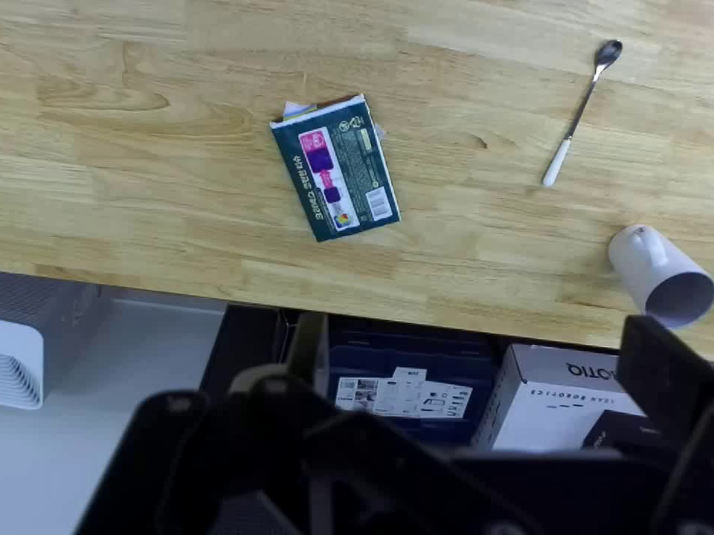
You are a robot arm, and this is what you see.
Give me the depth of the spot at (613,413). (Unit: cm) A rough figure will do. I'd estimate 110 centimetres.
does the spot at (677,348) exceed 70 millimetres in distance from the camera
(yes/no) yes
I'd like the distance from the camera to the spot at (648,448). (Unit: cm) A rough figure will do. 104 centimetres or so.
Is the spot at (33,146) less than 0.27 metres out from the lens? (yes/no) no
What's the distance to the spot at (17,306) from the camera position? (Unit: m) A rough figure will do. Roughly 1.07 metres.
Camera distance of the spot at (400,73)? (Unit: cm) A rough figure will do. Depth: 61 centimetres.
